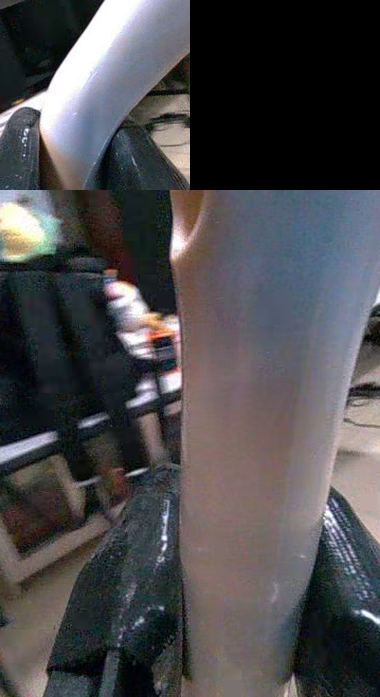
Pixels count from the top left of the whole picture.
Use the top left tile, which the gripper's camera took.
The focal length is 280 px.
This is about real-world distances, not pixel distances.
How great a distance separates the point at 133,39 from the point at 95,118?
0.83 inches

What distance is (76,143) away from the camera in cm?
7.3

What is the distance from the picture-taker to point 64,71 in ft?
0.24

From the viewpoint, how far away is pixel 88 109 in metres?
0.07

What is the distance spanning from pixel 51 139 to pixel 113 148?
1.6 centimetres

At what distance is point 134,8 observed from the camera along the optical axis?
0.07 meters

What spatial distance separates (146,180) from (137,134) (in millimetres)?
17

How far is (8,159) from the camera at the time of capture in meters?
0.06

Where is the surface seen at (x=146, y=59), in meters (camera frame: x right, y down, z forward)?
(0.012, -0.008, 0.072)

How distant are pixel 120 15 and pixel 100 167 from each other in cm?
3.9

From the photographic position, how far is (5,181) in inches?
2.24

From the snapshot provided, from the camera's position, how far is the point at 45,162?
2.88 inches

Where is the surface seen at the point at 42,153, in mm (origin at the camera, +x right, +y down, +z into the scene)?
(-14, 15, 73)

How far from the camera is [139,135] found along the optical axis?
0.08 m
